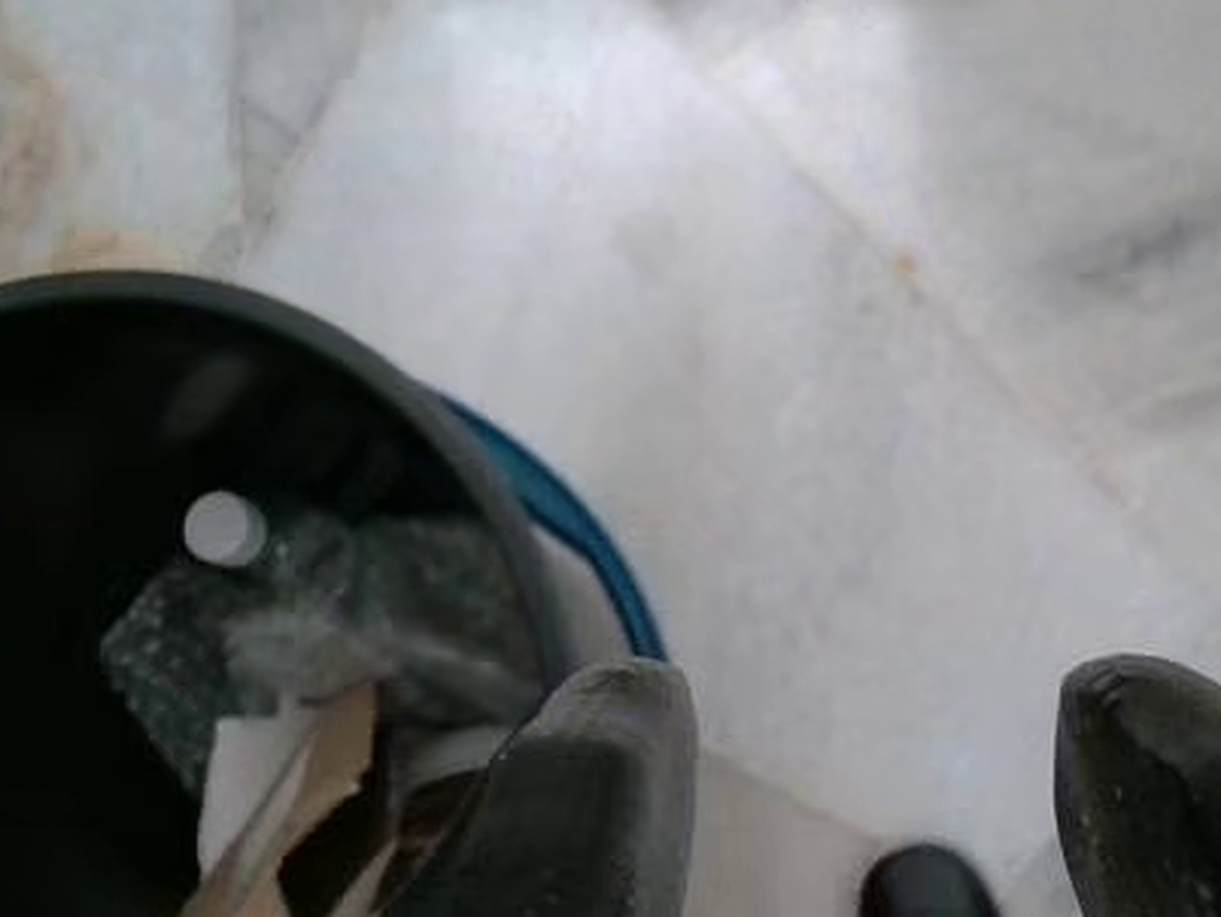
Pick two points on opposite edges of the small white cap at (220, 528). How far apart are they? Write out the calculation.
True size: about 3.0 cm
Endpoints: (188, 517), (262, 542)
Apparent size = sqrt((262 - 188)^2 + (542 - 517)^2) = 78 px
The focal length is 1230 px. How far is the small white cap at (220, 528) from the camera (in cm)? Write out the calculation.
Distance = focal length * true size / apparent size = 1230 * 3.0 / 78 = 47.3 cm
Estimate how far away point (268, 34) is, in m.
0.651
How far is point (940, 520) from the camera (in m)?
0.622
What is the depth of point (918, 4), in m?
0.630
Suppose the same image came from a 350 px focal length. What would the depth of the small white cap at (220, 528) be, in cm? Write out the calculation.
Distance = focal length * true size / apparent size = 350 * 3.0 / 78 = 13.5 cm
